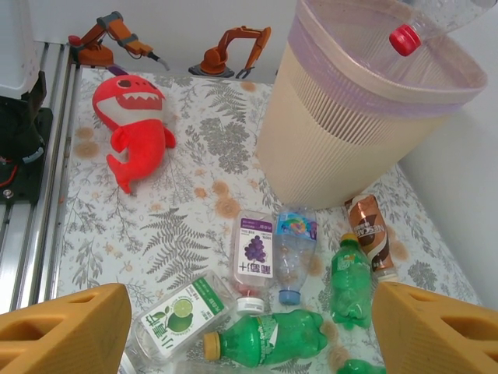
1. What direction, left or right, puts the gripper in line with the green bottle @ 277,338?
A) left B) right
B) right
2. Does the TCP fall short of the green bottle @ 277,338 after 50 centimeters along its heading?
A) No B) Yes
A) No
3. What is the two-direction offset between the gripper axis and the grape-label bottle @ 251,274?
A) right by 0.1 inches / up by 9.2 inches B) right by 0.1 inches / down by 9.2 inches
B) right by 0.1 inches / down by 9.2 inches
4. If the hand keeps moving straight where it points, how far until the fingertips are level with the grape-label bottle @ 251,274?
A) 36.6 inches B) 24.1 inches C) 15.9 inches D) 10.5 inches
D) 10.5 inches
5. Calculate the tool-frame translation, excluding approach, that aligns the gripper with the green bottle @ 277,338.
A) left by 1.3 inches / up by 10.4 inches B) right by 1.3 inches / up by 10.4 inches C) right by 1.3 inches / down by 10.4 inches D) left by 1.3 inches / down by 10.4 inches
C) right by 1.3 inches / down by 10.4 inches
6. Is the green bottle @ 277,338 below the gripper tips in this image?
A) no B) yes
B) yes
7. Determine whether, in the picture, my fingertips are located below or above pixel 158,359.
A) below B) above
B) above
